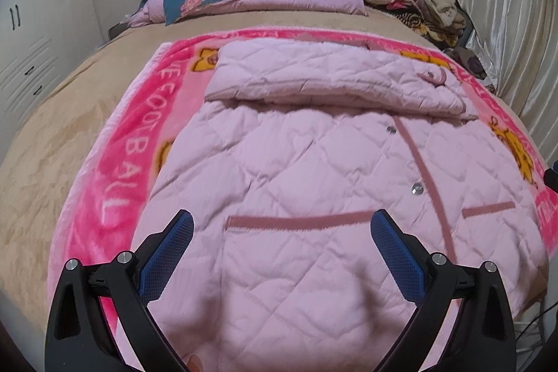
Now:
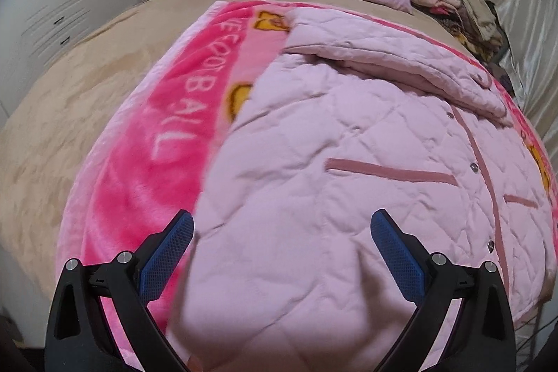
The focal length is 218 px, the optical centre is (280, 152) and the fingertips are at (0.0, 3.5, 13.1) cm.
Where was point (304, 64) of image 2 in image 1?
[223, 110]
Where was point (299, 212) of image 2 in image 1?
[196, 272]
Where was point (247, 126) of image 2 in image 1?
[160, 192]
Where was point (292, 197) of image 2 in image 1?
[191, 259]
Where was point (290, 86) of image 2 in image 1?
[202, 143]
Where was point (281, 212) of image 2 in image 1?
[181, 271]
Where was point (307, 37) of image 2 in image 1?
[222, 82]
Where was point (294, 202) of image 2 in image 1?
[192, 263]
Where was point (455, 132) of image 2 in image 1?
[393, 152]
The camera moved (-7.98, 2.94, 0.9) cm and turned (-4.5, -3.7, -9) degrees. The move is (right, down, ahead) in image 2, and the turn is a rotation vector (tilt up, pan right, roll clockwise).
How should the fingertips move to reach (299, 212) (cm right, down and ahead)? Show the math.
In image 1: (196, 272)
Lens distortion: too large to triangulate
Depth ~ 14.0 cm
Right of the camera = (x - centre x) * depth / focal length = (299 - 280) * 14.0 / 218 = 1.2 cm
Down from the camera = (y - centre y) * depth / focal length = (212 - 152) * 14.0 / 218 = 3.9 cm
From the fingertips = (right, down, depth) - fingertips = (1.2, 3.9, 14.0) - (0.0, 3.5, 13.1) = (1.2, 0.4, 0.9) cm
Between the fingers? maybe
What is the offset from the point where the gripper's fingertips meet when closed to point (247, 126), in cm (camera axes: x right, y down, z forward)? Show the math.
In image 1: (160, 192)
Lens distortion: too large to triangulate
Depth ~ 18.4 cm
Right of the camera = (x - centre x) * depth / focal length = (247 - 280) * 18.4 / 218 = -2.8 cm
Down from the camera = (y - centre y) * depth / focal length = (126 - 152) * 18.4 / 218 = -2.2 cm
From the fingertips = (right, down, depth) - fingertips = (-2.8, -2.2, 18.4) - (0.0, 3.5, 13.1) = (-2.8, -5.7, 5.3) cm
Between the fingers? no
